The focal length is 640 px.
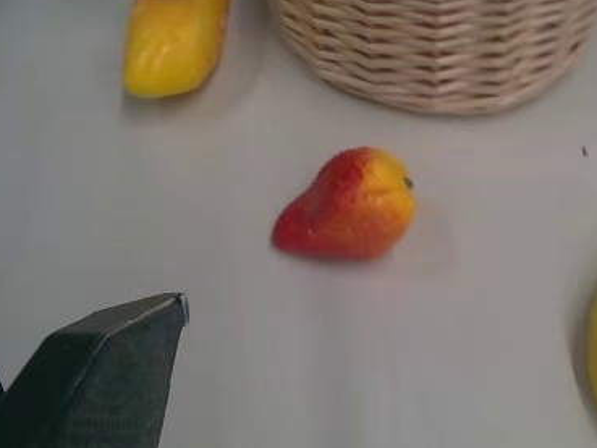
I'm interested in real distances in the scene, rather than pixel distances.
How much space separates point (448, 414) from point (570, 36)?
0.213 meters

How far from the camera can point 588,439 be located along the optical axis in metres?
0.246

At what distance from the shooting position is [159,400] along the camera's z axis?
0.304 feet

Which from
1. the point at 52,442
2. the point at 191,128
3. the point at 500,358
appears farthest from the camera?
the point at 191,128

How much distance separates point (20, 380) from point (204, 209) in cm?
26.3

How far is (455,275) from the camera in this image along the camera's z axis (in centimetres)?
29.9

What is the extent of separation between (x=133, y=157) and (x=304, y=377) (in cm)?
15.9

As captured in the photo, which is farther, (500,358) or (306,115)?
(306,115)

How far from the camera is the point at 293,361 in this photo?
0.276 meters

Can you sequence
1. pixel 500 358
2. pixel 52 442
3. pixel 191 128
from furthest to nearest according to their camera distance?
pixel 191 128, pixel 500 358, pixel 52 442

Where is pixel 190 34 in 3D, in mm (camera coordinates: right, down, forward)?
(-56, -100, 350)

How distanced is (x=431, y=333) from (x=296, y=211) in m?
0.083

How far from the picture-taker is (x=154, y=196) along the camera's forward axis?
337 mm

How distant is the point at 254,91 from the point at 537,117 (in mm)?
165

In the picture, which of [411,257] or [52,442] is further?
[411,257]

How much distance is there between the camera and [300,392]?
267 millimetres

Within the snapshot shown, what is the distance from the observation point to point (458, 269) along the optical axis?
0.988 feet

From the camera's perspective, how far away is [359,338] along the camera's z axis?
0.281 meters

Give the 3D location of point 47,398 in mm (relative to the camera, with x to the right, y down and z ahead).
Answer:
(-25, 17, 65)

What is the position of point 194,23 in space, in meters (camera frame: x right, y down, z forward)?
(-0.054, -0.107, 0.354)

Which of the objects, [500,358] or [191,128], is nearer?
[500,358]

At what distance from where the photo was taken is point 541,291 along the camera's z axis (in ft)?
0.957

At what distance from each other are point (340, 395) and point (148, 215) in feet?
0.445
